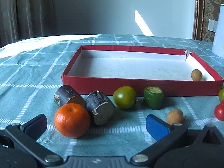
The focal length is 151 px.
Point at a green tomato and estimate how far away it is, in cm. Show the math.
Position in the image: (125, 97)
Edges: (124, 86), (124, 109)
Apparent size = 109 - 86 = 23 px
Real size ≈ 3.4 cm
Depth = focal length * real size / apparent size = 151 * 3.4 / 23 = 22.3 cm
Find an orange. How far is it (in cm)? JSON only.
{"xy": [71, 122], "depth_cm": 15.9}
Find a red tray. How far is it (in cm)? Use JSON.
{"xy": [141, 85], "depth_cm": 22.9}
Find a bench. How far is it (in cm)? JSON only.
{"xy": [0, 80], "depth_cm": 29.9}
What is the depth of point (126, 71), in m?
0.325
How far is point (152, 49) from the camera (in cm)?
39.3
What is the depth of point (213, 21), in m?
0.816
